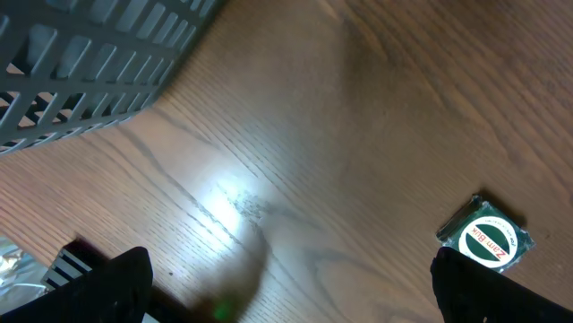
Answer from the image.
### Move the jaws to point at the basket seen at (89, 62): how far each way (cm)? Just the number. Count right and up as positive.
-11.5, +5.1

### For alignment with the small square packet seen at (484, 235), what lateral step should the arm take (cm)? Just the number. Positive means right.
+19.8

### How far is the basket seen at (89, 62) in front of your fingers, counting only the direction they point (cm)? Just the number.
10.5

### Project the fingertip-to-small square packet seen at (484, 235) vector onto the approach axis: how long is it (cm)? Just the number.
15.7

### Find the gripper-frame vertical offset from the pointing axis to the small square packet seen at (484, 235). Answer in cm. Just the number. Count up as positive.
-12.1

